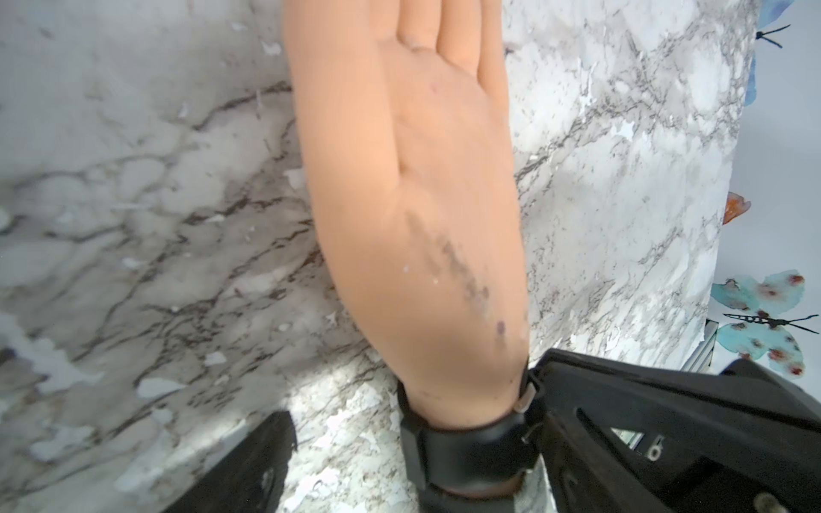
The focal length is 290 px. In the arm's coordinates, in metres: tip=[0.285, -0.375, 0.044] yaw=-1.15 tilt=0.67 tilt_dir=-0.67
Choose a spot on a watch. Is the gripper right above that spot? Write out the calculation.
Watch: at (468, 460)
Going straight down, the gripper lands at: (413, 424)
Gap right in the image ≈ 0.012 m
Gap up in the image ≈ -0.008 m
Image right, in the arm's axes = (cos(yaw), sin(yaw)) = (cos(-1.15), sin(-1.15)) = (0.408, -0.913)
Image up, in the arm's axes = (-sin(yaw), cos(yaw)) = (0.913, 0.408)
Move = gap right · image right + gap up · image up = 0.012 · (0.408, -0.913) + (-0.008) · (0.913, 0.408) = (-0.002, -0.014) m
Goal = tip + move = (0.285, -0.375) + (-0.002, -0.014) = (0.283, -0.389) m
Length of the move = √((-0.002)² + (-0.014)²) = 0.014 m
Lined up (within 0.02 m)? 0.014 < 0.02, so yes
